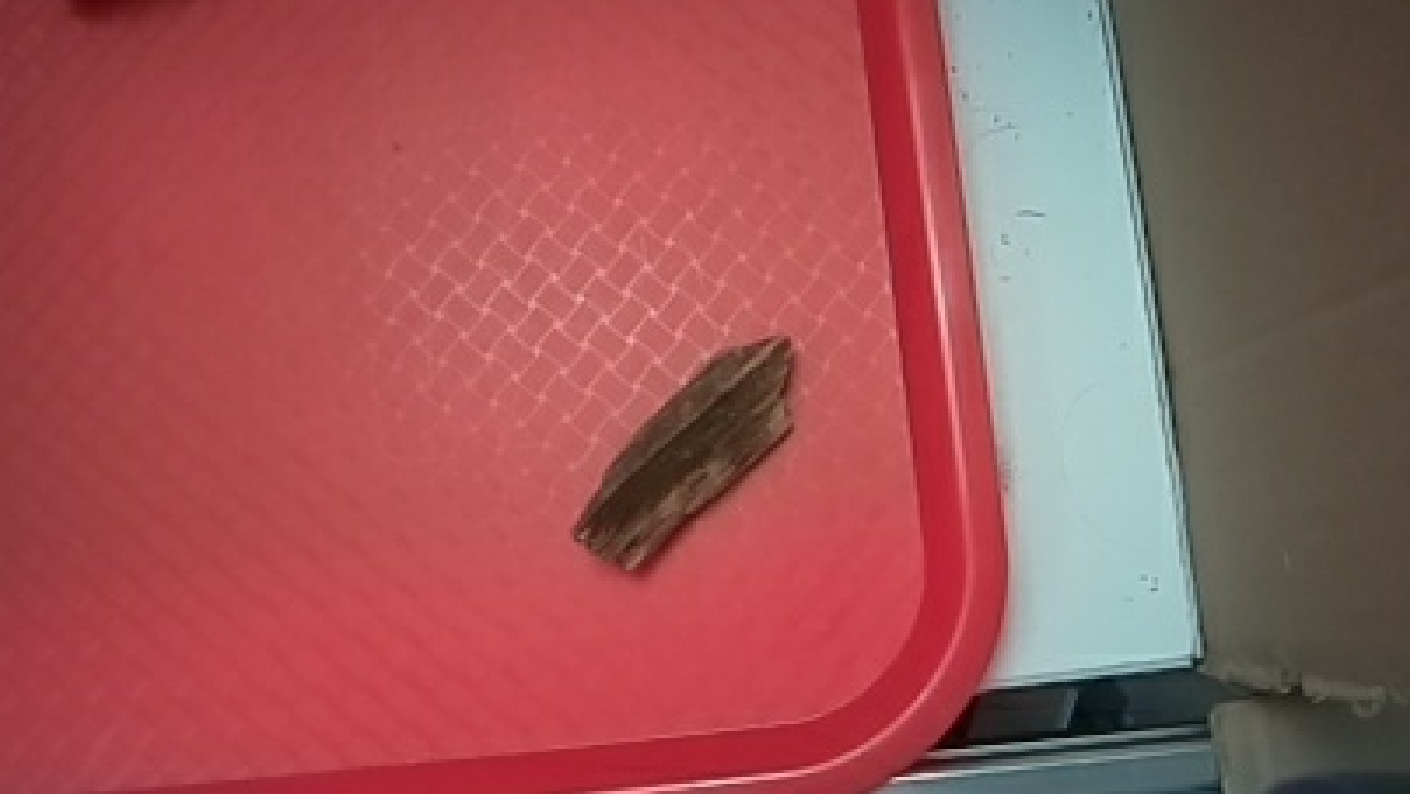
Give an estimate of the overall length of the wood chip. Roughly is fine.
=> ~7 cm
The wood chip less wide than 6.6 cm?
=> yes
